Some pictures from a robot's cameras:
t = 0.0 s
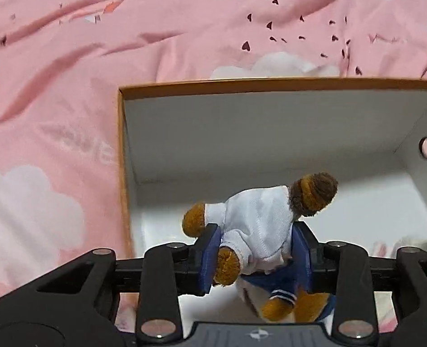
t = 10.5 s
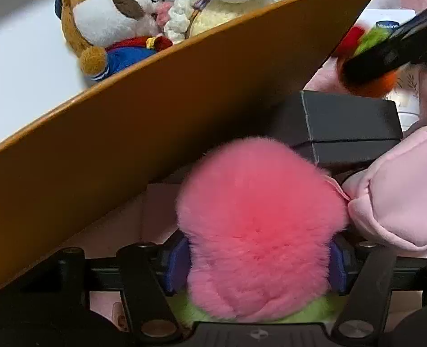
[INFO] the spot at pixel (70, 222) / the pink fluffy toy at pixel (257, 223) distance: 97 millimetres.
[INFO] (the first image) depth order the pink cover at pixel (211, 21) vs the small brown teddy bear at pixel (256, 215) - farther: The pink cover.
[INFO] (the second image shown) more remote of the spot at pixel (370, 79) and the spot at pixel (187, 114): The spot at pixel (370, 79).
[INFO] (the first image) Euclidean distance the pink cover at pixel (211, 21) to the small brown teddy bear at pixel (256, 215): 360 millimetres.
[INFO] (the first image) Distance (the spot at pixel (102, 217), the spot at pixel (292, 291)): 144 millimetres.
